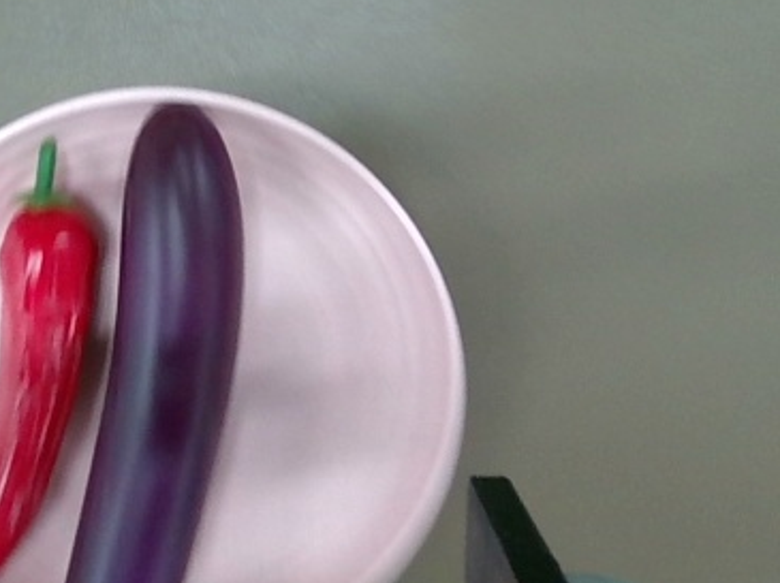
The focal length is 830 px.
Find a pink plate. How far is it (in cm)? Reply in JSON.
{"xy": [336, 468], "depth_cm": 29.2}
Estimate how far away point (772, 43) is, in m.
0.30
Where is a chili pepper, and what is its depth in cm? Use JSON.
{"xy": [50, 246], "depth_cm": 25.9}
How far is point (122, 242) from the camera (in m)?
0.26
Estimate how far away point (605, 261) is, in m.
0.30
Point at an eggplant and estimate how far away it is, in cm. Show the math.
Pixel: (178, 310)
Edges: (105, 392), (223, 411)
Apparent size = sqrt((223 - 105)^2 + (411 - 392)^2) = 120 px
Actual size: about 3.7 cm
Distance from the camera = focal length * actual size / apparent size = 830 * 3.7 / 120 = 25.6 cm
